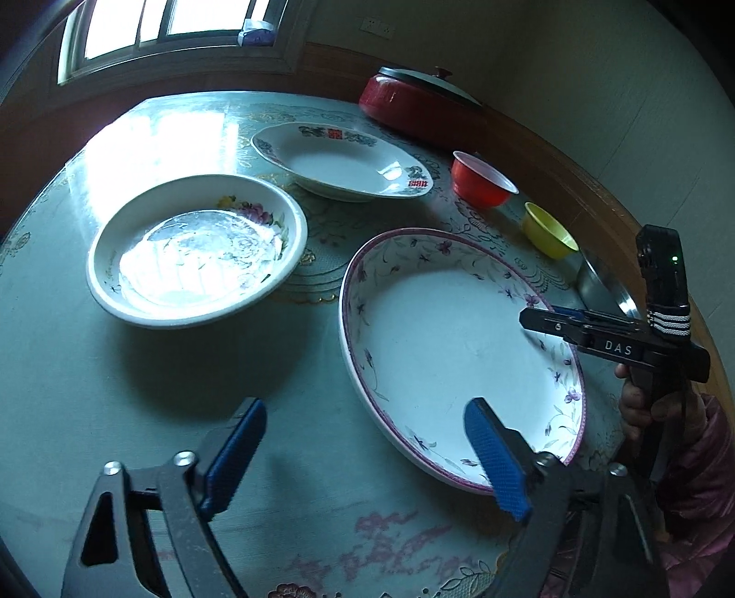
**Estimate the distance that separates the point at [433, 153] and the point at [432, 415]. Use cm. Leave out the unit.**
55.0

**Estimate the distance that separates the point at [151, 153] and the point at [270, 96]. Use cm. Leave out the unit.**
43.6

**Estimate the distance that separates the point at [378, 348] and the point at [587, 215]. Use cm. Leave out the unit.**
131.2

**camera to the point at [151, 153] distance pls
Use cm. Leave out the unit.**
23.7

